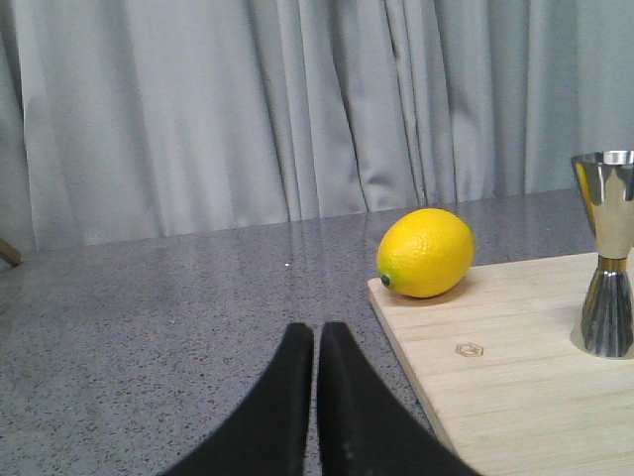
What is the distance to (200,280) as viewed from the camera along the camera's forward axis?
54.1cm

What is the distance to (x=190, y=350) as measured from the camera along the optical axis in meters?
0.387

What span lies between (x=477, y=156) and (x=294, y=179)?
11.32 inches

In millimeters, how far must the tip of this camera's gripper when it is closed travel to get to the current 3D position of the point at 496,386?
191

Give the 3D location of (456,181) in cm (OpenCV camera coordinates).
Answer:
(22.2, -5.8, 78.4)

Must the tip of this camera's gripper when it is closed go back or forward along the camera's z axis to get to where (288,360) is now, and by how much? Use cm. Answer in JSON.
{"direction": "back", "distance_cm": 2.4}

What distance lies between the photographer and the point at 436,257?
0.360 m

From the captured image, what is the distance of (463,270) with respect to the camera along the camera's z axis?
1.241 ft

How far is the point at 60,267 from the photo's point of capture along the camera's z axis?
641 millimetres

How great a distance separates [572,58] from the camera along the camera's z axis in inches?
29.83

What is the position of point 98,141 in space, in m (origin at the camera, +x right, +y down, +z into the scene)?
(-0.310, -0.108, 0.695)

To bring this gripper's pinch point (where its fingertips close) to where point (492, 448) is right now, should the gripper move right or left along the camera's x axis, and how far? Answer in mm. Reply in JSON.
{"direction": "right", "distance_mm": 80}

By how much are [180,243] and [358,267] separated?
292 millimetres

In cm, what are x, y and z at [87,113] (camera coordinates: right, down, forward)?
(-31.8, -14.4, 68.1)

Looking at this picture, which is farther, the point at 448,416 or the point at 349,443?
the point at 448,416

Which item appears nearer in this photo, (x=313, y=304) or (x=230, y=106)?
(x=313, y=304)

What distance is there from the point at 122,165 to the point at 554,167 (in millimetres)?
665

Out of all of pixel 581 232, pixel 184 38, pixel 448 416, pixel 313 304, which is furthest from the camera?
pixel 184 38

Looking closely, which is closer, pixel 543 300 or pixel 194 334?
pixel 543 300

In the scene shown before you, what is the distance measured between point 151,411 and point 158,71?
53.8cm

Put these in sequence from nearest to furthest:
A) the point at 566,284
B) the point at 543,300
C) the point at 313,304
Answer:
the point at 543,300, the point at 566,284, the point at 313,304

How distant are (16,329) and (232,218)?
33.9 cm

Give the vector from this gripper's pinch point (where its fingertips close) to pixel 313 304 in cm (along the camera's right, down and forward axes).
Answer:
(-0.3, 4.6, 32.9)

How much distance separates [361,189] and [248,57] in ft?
0.852

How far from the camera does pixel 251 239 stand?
678mm

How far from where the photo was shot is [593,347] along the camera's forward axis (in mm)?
291

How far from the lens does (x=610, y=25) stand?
29.81 inches
